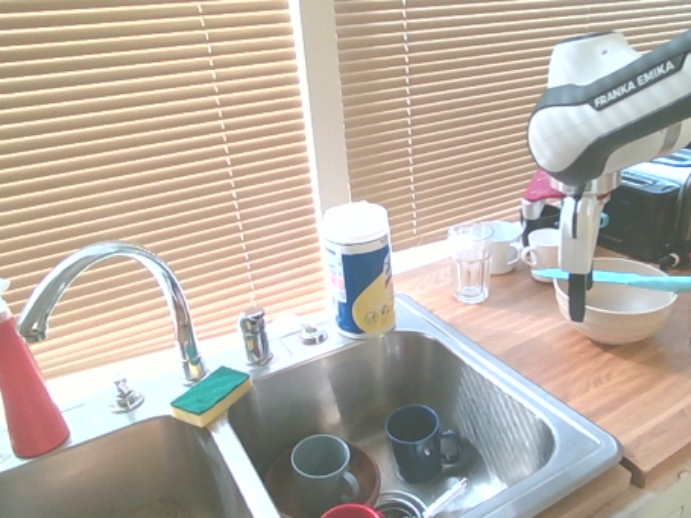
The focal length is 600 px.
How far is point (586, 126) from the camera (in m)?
0.541
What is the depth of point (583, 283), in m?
0.736
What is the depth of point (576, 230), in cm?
67.2
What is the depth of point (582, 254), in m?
0.677
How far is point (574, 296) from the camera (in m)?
0.754
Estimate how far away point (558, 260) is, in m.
0.691
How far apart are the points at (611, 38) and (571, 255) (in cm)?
23.7
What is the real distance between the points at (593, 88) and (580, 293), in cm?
30.0
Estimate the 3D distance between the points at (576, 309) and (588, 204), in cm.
15.0
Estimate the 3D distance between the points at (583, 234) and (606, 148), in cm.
15.5
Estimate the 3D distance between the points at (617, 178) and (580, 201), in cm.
5.6
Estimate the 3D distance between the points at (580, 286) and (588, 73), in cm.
25.4
